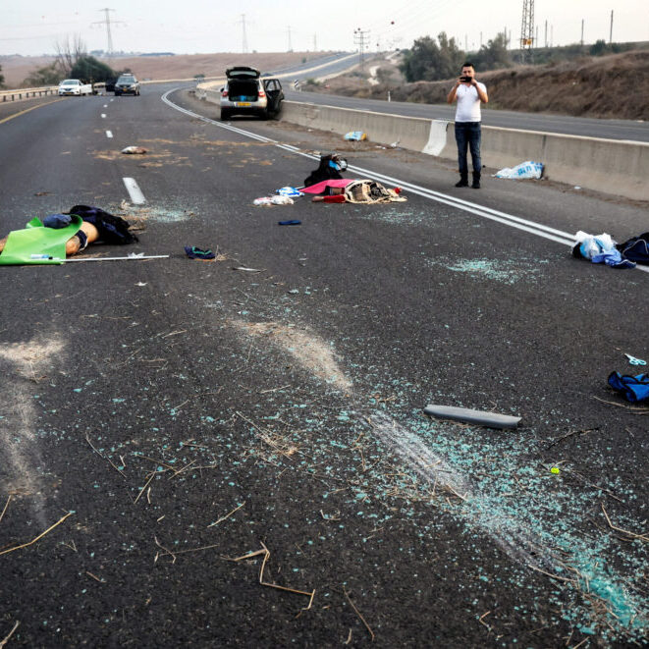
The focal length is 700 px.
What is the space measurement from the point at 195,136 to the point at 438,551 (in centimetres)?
2064

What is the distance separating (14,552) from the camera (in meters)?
2.65

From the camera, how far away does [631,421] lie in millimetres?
3648

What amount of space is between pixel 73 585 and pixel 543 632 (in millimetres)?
1606

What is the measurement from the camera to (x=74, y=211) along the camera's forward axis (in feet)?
26.0

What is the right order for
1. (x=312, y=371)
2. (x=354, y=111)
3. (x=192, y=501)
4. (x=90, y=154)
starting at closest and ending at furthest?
(x=192, y=501)
(x=312, y=371)
(x=90, y=154)
(x=354, y=111)

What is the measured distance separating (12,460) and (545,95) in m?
46.8

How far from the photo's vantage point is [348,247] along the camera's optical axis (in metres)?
7.55

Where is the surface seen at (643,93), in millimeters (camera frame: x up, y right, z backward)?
(11981, 16570, -36562)

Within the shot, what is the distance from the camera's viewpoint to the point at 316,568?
2562mm

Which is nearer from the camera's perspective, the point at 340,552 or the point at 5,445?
the point at 340,552

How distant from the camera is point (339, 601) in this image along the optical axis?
94.7 inches

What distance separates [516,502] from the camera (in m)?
2.94

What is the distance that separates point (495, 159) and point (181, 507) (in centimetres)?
1320

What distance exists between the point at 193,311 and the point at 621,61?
143 feet

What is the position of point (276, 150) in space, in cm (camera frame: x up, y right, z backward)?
(441, -122, -1788)

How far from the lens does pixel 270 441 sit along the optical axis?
3426 millimetres

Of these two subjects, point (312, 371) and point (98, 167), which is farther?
point (98, 167)

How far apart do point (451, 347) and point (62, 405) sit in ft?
7.98

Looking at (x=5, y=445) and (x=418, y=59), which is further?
(x=418, y=59)

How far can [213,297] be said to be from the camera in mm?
5820

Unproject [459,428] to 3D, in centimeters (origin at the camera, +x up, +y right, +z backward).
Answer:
(-53, 69, -358)

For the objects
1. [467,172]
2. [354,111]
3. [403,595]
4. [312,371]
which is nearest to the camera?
[403,595]
